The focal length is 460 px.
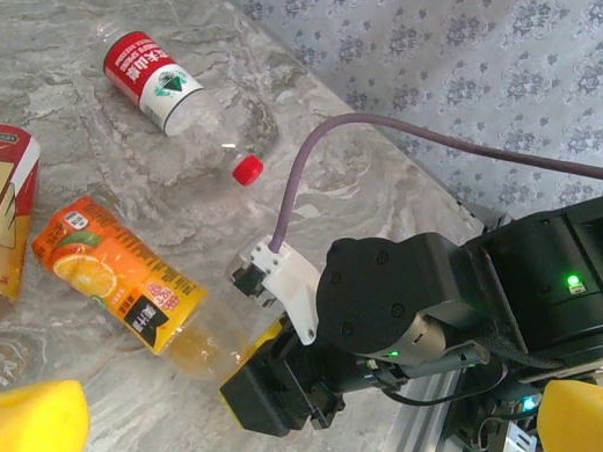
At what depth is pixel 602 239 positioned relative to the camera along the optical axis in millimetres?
231

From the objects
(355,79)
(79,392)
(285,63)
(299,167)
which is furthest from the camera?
(355,79)

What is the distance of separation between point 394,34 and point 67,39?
0.441 m

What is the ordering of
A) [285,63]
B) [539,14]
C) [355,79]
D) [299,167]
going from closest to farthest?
[299,167]
[539,14]
[285,63]
[355,79]

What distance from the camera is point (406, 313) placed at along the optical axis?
0.201m

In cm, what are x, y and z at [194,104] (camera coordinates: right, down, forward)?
(-11.1, -12.6, 47.6)

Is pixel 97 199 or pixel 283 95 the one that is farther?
pixel 283 95

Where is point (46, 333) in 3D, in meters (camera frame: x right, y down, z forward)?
(-0.192, 0.081, 0.341)

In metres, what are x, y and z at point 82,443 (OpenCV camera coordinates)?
(-0.046, 0.045, 0.094)

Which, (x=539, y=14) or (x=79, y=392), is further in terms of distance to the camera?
(x=539, y=14)

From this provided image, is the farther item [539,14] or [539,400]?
[539,14]

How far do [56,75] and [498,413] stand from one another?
1.934ft

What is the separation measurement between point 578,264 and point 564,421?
0.555 ft

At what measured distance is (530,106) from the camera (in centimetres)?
64.0

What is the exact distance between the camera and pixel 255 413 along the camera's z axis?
31.5 cm

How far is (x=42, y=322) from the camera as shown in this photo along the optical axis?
34.4cm

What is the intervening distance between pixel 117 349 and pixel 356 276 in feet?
0.760

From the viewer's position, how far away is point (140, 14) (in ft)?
1.926

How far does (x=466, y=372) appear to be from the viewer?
50.4 cm

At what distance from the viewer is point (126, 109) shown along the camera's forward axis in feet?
1.616

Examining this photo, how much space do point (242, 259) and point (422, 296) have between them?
138 mm

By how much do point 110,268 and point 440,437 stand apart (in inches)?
14.05

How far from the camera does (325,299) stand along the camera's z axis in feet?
0.750
